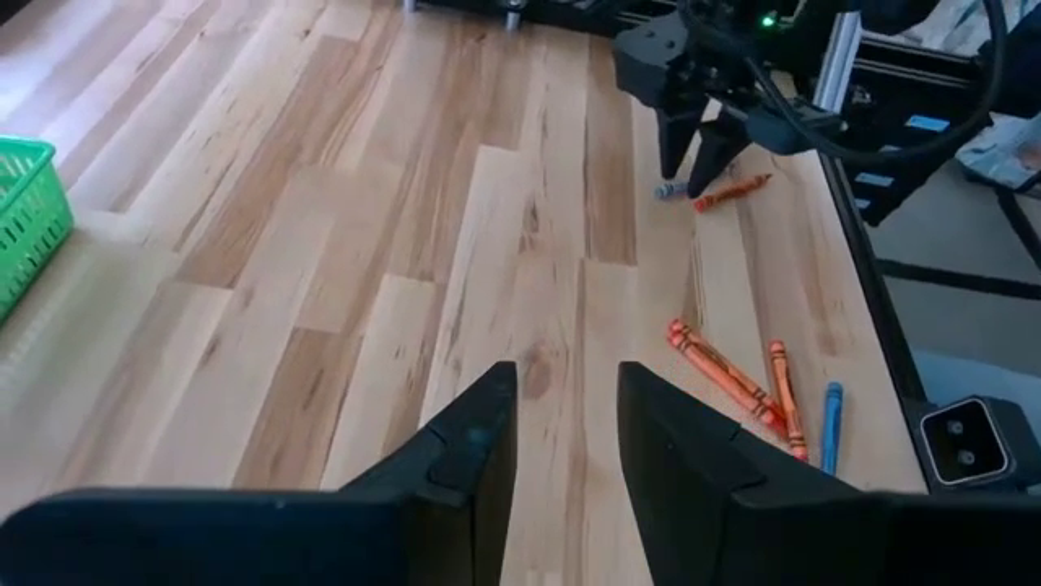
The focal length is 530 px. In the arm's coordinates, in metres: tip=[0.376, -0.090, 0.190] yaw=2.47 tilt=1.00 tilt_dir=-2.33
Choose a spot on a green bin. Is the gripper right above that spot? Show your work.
Green bin: at (34, 204)
Going straight down, the gripper lands at: (492, 567)
Gap right in the image: about -0.276 m
Gap up in the image: about 0.172 m
Image right, in the arm's axes = (cos(yaw), sin(yaw)) = (cos(2.47), sin(2.47)) = (-0.783, 0.622)
Image up, in the arm's axes = (-sin(yaw), cos(yaw)) = (-0.622, -0.783)
Move = gap right * image right + gap up * image up = -0.276 * (-0.783, 0.622) + 0.172 * (-0.622, -0.783) = (0.109, -0.306) m
New position = tip + move = (0.376, -0.090) + (0.109, -0.306) = (0.485, -0.396) m
Length of the move = sqrt(0.109^2 + (-0.306)^2) = 0.325 m
Lined up (within 0.02 m)? 0.325 >= 0.02, so no
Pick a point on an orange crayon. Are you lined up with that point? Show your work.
Orange crayon: at (706, 365)
Going straight down, the gripper lands at: (492, 567)
Gap right in the image: about 0.136 m
Gap up in the image: about 0.122 m
Image right, in the arm's axes = (cos(yaw), sin(yaw)) = (cos(2.47), sin(2.47)) = (-0.783, 0.622)
Image up, in the arm's axes = (-sin(yaw), cos(yaw)) = (-0.622, -0.783)
Move = gap right * image right + gap up * image up = 0.136 * (-0.783, 0.622) + 0.122 * (-0.622, -0.783) = (-0.182, -0.011) m
New position = tip + move = (0.376, -0.090) + (-0.182, -0.011) = (0.194, -0.101) m
Length of the move = sqrt((-0.182)^2 + (-0.011)^2) = 0.182 m
Lined up (within 0.02 m)? 0.182 >= 0.02, so no
